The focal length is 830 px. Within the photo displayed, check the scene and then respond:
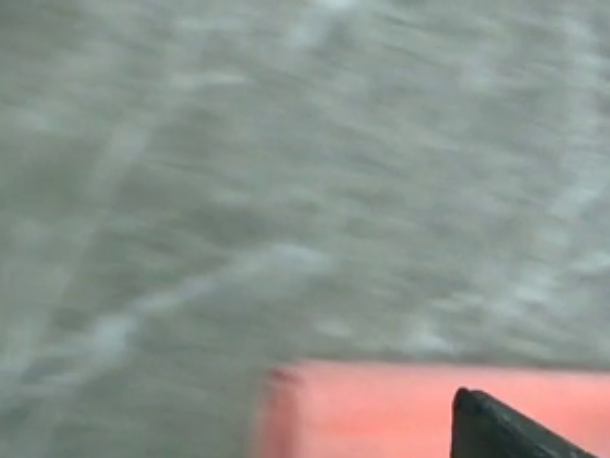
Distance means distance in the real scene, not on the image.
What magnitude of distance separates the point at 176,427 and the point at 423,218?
0.454ft

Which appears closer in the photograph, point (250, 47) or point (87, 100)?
point (87, 100)

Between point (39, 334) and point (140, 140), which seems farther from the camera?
point (140, 140)

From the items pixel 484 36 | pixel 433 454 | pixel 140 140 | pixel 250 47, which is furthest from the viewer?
pixel 484 36

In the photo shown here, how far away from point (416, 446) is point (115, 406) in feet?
0.428

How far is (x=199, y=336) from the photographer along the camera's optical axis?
0.988ft

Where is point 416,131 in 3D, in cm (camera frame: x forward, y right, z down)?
(35.8, 4.7, -4.0)

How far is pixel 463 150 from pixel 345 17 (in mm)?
78

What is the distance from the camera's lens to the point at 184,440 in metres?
0.295

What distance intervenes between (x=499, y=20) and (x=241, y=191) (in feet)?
0.503

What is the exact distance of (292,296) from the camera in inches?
12.68

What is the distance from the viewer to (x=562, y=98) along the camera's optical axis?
1.323ft

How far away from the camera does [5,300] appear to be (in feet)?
0.875

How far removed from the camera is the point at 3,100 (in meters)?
0.272

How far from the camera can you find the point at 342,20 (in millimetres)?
343

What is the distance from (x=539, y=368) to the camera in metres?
0.386

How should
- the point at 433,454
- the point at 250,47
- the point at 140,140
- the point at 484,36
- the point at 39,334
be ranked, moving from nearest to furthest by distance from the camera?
1. the point at 39,334
2. the point at 140,140
3. the point at 250,47
4. the point at 433,454
5. the point at 484,36

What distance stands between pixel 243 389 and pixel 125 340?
0.166 ft

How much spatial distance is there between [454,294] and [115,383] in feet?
0.510

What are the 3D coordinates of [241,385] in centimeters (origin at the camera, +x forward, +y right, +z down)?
(30.8, -2.4, 5.9)

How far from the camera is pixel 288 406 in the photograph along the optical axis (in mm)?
317

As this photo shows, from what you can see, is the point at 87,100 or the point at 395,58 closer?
the point at 87,100

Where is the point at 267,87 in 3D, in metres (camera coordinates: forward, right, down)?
(0.323, -0.015, -0.054)
